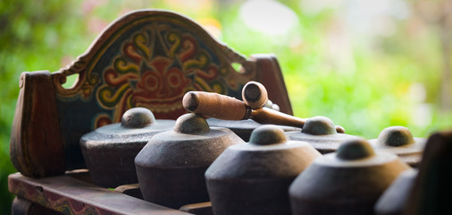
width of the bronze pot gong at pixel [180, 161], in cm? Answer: 17.5 cm
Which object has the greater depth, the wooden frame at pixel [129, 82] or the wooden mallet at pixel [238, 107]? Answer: The wooden frame
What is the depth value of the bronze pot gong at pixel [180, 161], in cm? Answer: 168.9 cm
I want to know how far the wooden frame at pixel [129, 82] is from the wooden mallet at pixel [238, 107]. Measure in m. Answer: 0.450 m
